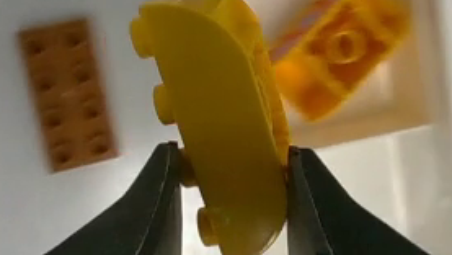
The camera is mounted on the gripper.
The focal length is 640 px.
Suppose the frame gets spun around a half turn. Would the brown lego near x=57, y=51 then be to the left or right of the yellow lego near x=201, y=35?
Right.
In a horizontally flipped copy of this photo, which side would the yellow lego near x=201, y=35 be on compared with the brown lego near x=57, y=51, left or right?
Left.
If the brown lego near x=57, y=51 were picked up and set down right beside the yellow lego near x=201, y=35, would it have moved mostly away from the camera or toward the camera?
Toward the camera.
